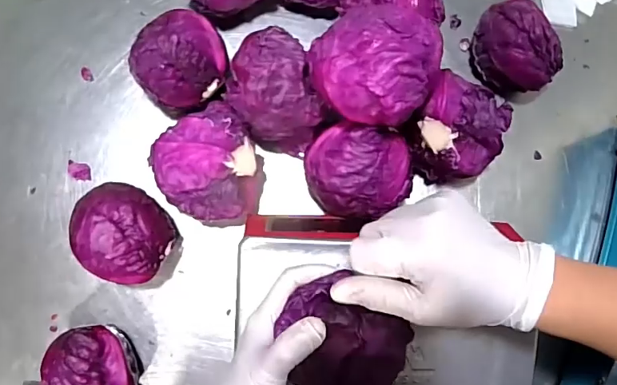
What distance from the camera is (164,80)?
0.469 meters

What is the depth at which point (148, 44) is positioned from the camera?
0.458 m

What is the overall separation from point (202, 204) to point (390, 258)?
0.810 ft

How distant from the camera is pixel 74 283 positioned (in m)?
0.520

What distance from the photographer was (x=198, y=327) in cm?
53.0

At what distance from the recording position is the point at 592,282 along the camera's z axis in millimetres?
264

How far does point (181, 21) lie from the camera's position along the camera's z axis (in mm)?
472

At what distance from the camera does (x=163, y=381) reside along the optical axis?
51.5 cm

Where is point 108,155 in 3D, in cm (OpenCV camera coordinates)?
(-23.0, -4.8, 53.8)

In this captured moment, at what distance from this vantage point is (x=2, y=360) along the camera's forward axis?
50.2 centimetres

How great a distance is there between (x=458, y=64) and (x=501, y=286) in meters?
0.377

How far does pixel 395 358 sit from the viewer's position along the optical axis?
0.962 feet

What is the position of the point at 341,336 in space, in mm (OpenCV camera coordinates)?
(22, 88, 294)

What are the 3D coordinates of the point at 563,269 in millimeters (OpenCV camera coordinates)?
(161, 41, 276)
